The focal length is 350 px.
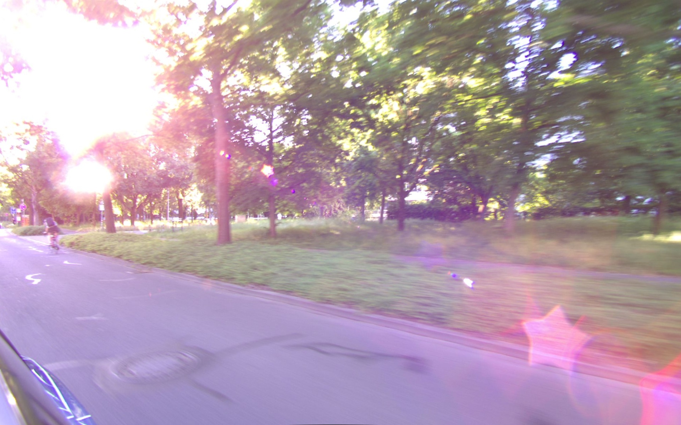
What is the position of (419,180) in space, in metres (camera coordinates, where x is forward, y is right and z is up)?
(23.03, 5.46, 1.92)

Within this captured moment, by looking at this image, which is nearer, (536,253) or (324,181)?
(536,253)

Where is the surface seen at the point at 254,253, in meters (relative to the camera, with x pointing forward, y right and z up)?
(9.46, -2.17, -1.09)

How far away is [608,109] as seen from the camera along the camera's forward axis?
7.79 metres

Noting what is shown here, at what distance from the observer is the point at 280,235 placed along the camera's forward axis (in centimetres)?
1993

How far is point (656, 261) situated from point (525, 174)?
12.3ft

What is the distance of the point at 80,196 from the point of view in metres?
39.0

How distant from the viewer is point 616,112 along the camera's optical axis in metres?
7.81

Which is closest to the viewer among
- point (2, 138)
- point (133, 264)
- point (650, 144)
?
point (650, 144)

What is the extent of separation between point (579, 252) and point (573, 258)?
54cm

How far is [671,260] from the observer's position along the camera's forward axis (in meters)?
7.73

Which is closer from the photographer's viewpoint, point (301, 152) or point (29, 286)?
point (29, 286)

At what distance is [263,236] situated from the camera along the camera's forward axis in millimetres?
19499

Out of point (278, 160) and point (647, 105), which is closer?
point (647, 105)

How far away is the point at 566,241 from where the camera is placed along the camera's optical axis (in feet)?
38.4

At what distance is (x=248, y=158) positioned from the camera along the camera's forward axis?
16183mm

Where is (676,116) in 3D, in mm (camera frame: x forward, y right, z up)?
(8807, 8496, 2297)

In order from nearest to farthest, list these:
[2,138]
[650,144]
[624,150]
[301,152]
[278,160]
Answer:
[650,144]
[624,150]
[301,152]
[278,160]
[2,138]

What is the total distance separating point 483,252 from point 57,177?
46.8 meters

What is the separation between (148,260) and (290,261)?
5.72 metres

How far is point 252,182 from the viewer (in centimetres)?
1940

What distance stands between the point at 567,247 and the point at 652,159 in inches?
113

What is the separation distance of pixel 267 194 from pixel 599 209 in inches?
994
